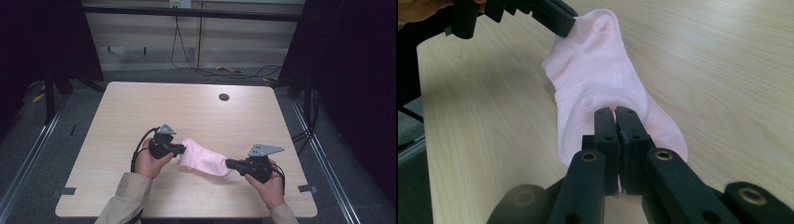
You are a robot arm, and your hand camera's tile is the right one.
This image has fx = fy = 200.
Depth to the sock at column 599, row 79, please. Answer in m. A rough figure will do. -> 0.17 metres
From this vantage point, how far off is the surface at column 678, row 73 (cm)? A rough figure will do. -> 22 centimetres
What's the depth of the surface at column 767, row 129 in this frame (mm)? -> 164 millimetres
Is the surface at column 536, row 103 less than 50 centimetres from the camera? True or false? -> True
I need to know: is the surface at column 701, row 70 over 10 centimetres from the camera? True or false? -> True
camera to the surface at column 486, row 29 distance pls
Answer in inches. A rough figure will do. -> 16 inches
